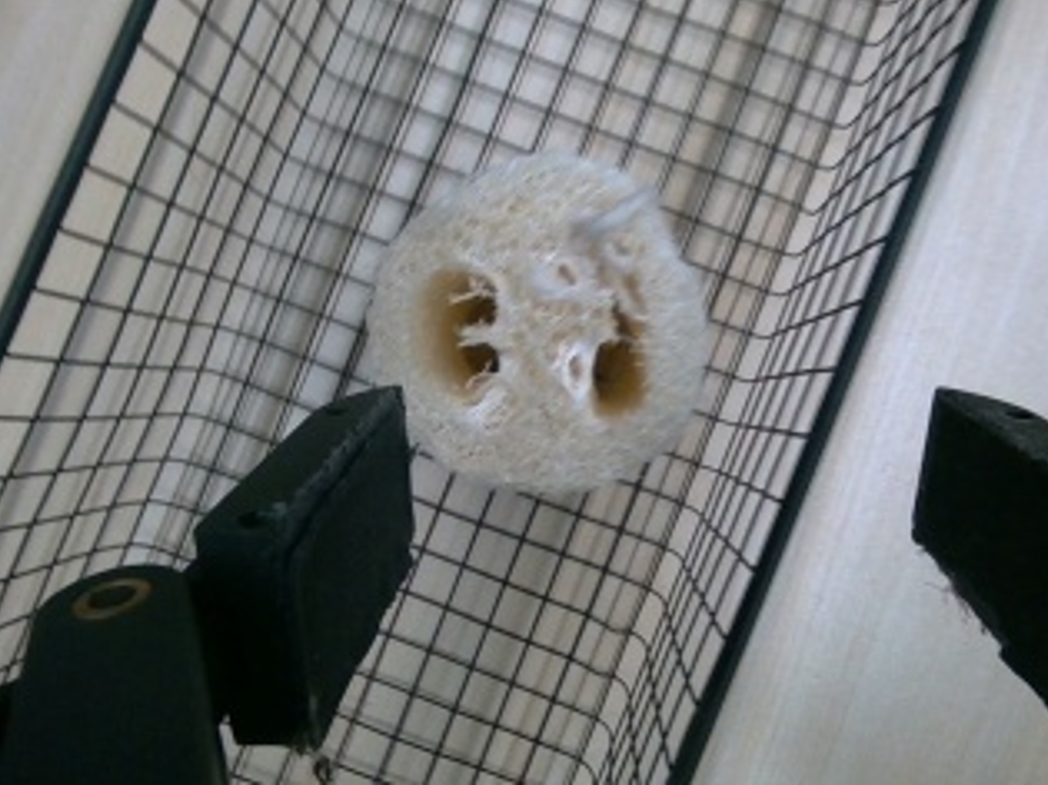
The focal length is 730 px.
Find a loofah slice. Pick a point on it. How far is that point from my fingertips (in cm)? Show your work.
Where the fingertips would meet: at (664, 434), depth ~ 11.4 cm
Loofah slice: at (540, 330), depth ~ 12.7 cm
Forward = object depth - fingertip depth = 12.7 - 11.4 = 1.3 cm
Right of the fingertips ~ -2.0 cm
Down from the fingertips ~ -1.7 cm
Total distance = sqrt(forward**2 + right**2 + down**2) = sqrt(1.3**2 + (-2.0)**2 + (-1.7)**2) = 2.9 cm
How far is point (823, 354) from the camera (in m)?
0.209
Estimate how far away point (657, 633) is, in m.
0.207
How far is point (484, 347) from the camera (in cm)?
13.2
